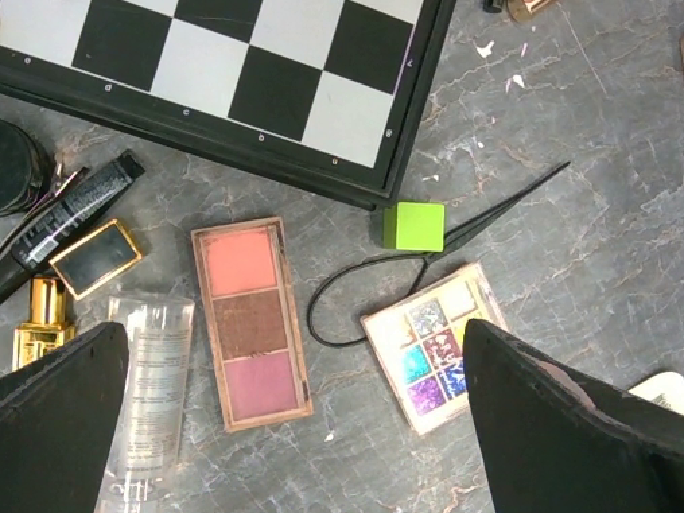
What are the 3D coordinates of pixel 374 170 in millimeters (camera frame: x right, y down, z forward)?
(15, -40, 276)

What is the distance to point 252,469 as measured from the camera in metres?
0.307

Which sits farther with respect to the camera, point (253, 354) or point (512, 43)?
point (512, 43)

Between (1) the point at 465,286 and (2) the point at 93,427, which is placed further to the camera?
(1) the point at 465,286

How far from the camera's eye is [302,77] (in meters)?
0.268

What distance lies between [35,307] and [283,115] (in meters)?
0.149

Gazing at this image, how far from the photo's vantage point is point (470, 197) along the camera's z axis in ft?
1.073

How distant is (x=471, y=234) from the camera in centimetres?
32.7

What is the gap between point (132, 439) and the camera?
0.853 feet

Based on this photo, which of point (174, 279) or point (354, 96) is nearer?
point (354, 96)

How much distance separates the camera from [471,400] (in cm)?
14.3

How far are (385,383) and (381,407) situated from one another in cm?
1.4

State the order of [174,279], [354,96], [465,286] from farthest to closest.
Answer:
[465,286]
[174,279]
[354,96]

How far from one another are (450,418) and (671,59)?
243 mm

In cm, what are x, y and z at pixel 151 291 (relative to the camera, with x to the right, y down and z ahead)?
(-9.8, 1.8, 29.3)

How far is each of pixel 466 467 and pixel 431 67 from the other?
21.7 centimetres

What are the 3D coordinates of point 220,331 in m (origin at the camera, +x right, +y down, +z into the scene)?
(-0.063, 0.039, 0.295)

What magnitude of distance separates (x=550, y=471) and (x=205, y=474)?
0.243 meters

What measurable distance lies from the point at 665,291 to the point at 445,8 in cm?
21.1

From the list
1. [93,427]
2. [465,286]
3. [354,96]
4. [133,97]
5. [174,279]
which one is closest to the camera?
[93,427]

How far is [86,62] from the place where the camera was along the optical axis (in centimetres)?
24.7

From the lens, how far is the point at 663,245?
35.3 centimetres

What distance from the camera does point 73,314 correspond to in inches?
11.18
